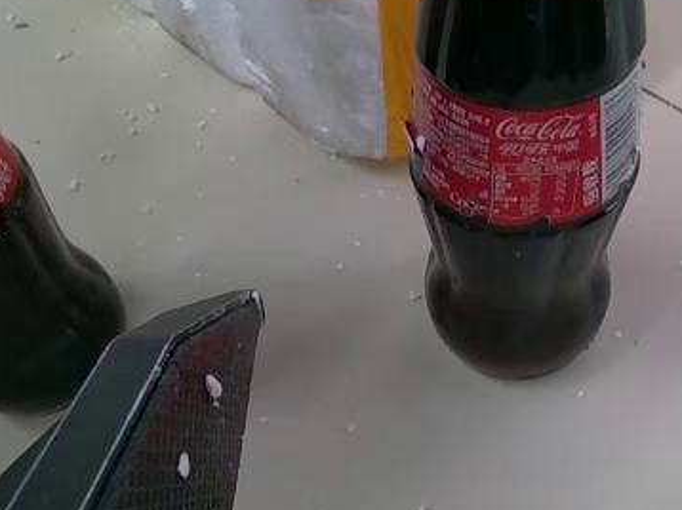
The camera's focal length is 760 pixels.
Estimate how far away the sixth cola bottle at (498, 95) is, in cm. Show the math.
Actual size ~ 4.8 cm
Edges: (413, 92), (638, 102)
Size in the image = sqrt((638 - 413)**2 + (102 - 92)**2) = 225 px
Depth = focal length * actual size / size in the image = 760 * 4.8 / 225 = 16.2 cm
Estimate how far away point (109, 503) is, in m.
0.060
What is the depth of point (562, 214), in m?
0.171
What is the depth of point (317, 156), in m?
0.297
